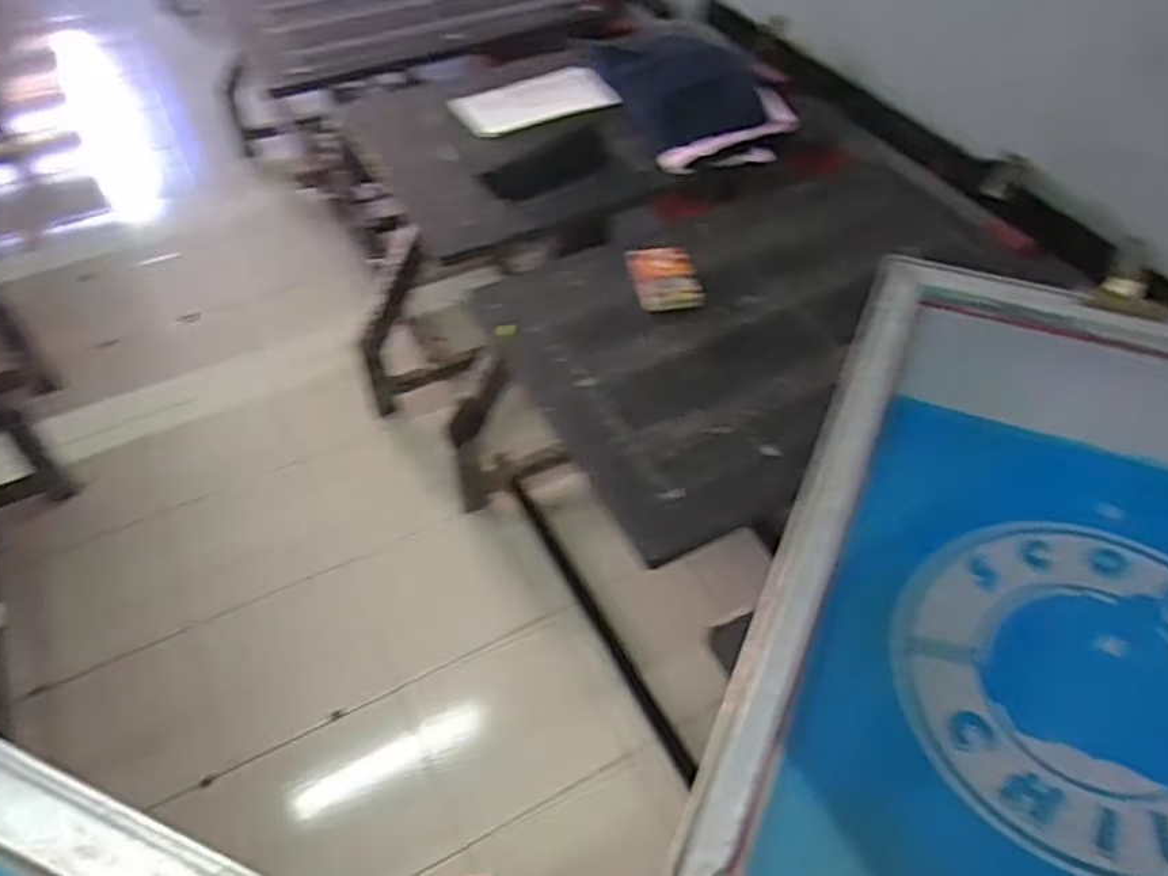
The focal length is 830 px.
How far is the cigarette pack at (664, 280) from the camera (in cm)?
93.0
